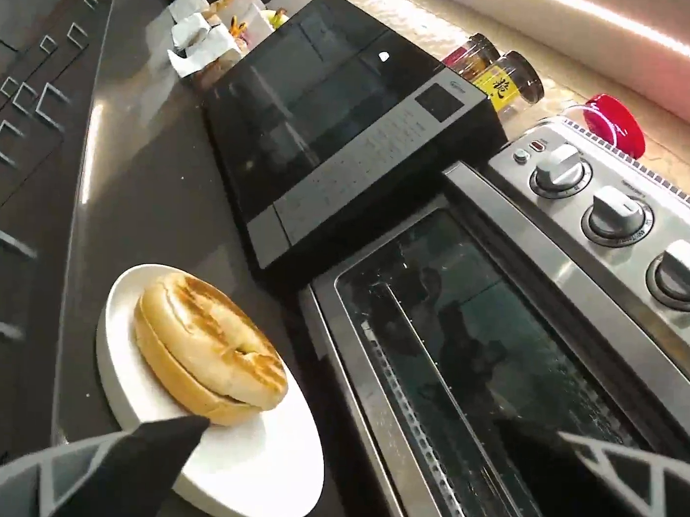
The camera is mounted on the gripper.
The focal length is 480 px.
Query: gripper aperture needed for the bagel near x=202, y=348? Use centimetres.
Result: Approximately 9.6cm.
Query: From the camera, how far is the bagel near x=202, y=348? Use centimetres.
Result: Approximately 25.1cm.
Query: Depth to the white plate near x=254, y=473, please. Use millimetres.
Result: Approximately 267mm.
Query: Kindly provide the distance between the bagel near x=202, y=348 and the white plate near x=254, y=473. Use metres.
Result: Approximately 0.079m.
